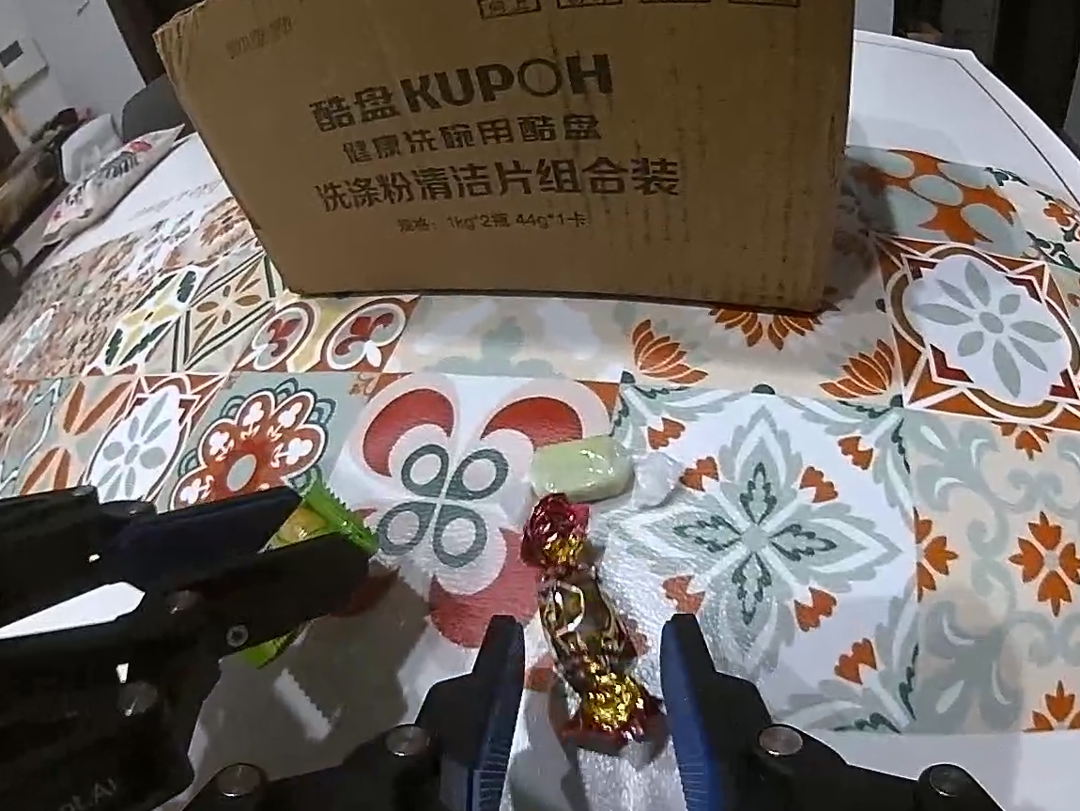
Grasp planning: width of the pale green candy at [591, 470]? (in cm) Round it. 2 centimeters
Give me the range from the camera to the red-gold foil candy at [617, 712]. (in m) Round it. 0.12 meters
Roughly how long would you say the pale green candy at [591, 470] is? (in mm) 28 millimeters
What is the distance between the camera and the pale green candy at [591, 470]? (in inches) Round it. 6 inches
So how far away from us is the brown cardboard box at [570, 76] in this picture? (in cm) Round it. 13 centimeters
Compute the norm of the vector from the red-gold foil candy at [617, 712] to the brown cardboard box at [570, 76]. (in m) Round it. 0.16 meters
